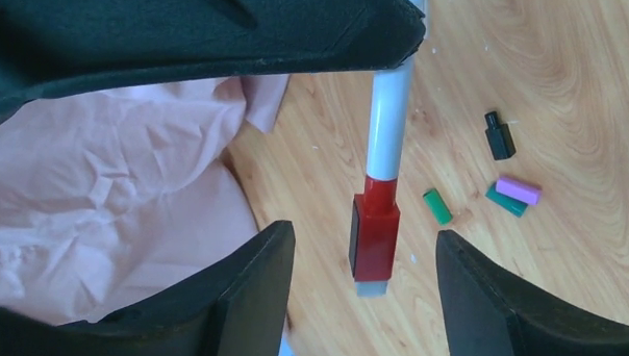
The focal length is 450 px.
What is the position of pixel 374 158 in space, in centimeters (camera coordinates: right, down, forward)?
(1.6, -0.5, 11.6)

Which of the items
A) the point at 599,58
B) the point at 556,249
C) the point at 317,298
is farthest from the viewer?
the point at 317,298

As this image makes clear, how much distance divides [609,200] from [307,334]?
48.3cm

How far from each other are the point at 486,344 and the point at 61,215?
0.379m

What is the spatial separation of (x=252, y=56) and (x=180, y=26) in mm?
15

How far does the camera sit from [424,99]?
33.8 centimetres

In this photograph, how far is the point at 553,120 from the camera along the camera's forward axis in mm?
275

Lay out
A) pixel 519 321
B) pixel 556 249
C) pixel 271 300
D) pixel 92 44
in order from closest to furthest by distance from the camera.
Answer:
pixel 519 321
pixel 92 44
pixel 271 300
pixel 556 249

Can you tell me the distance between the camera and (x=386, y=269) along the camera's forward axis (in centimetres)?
13.0

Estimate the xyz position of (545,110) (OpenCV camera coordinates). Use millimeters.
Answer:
(150, -44, 276)

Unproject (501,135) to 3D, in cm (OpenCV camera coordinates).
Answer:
(12.8, -2.9, 29.4)

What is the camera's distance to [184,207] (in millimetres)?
549

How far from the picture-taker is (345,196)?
0.457 metres

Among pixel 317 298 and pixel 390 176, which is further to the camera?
pixel 317 298

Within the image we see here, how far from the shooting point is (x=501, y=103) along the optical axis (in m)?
0.295

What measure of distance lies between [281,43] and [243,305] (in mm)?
54

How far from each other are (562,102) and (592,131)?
2.5 centimetres

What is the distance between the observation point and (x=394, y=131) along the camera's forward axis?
11.1cm

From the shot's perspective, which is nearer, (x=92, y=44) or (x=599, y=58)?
(x=92, y=44)

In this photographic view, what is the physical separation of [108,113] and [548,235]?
35.7 centimetres

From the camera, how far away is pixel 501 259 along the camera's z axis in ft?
1.161

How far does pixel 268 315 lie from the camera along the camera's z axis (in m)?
0.111

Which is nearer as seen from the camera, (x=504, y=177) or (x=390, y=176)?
(x=390, y=176)
